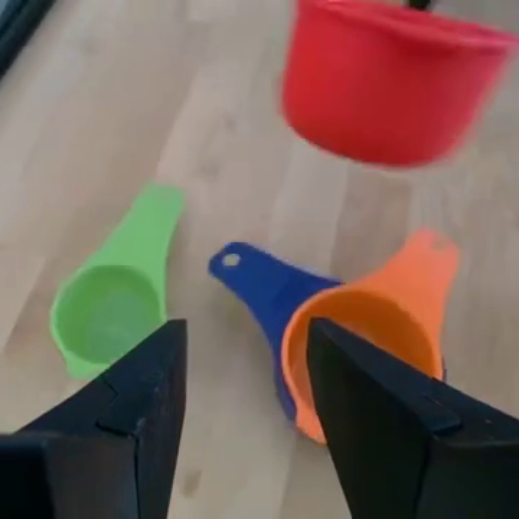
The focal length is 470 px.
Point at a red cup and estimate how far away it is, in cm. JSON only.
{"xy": [395, 67], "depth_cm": 15.8}
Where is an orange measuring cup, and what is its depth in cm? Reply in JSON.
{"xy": [385, 304], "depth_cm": 25.0}
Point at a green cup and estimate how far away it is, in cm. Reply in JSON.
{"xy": [110, 300], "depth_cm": 29.7}
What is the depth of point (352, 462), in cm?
8.1
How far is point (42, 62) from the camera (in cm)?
40.2
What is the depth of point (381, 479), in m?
0.071
